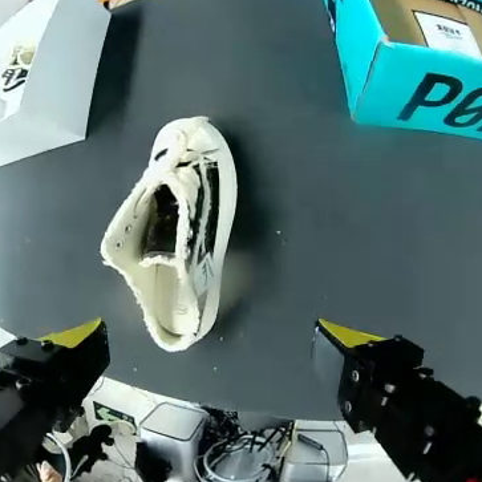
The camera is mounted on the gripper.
Destination is the shoebox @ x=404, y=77. Moving the shoe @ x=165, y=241 there: closer to the camera or farther from the camera?

closer

On the screen, to get to the shoebox, which vertical direction does the shoe need to take?

up

Pretend the robot grabs the shoebox and brings it to the shoe. Does the gripper carry it left or right in the frame?

left

Is the shoe narrow enough to fit between gripper fingers opened all the way to 300 mm?

yes

